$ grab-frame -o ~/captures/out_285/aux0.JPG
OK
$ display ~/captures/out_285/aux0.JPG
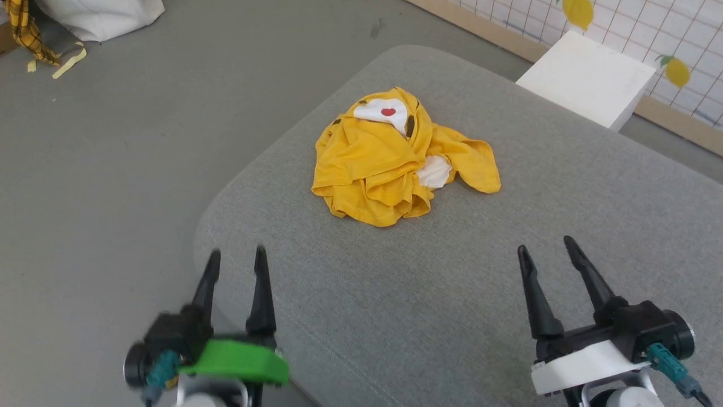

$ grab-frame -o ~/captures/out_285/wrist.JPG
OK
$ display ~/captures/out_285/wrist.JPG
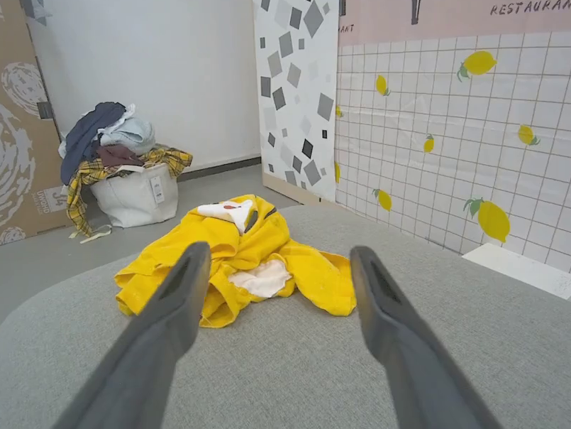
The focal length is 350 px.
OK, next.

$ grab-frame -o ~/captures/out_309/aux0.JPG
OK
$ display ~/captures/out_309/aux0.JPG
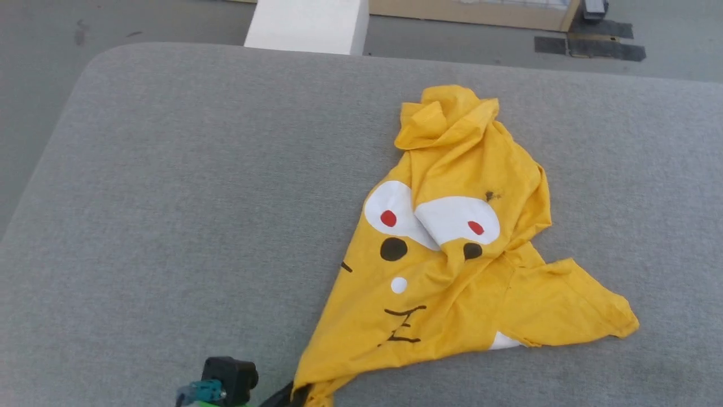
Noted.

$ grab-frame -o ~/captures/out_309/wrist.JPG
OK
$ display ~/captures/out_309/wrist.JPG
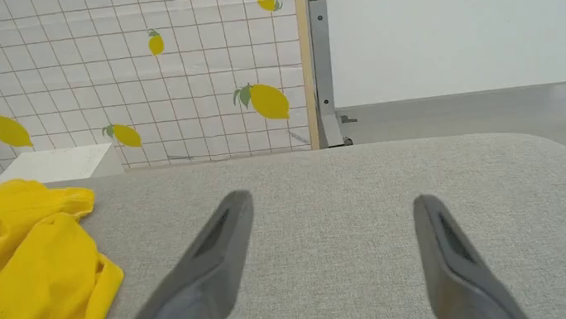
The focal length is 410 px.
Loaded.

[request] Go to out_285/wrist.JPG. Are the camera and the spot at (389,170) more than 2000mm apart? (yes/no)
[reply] no
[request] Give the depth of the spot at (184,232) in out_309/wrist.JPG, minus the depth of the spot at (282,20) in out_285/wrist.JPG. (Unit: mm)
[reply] -948mm
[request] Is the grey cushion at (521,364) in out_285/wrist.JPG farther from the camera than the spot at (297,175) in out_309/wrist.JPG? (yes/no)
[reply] no
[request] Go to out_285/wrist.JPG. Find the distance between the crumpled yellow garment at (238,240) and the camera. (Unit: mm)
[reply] roughly 376mm
